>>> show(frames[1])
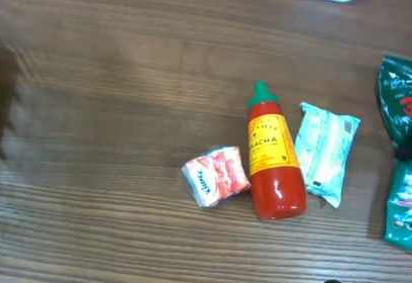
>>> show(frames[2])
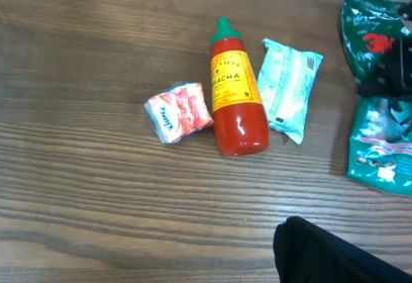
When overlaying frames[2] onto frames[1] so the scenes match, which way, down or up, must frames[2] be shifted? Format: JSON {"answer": "down"}
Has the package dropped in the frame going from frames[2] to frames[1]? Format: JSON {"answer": "yes"}
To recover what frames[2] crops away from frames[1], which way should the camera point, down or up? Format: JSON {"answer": "up"}
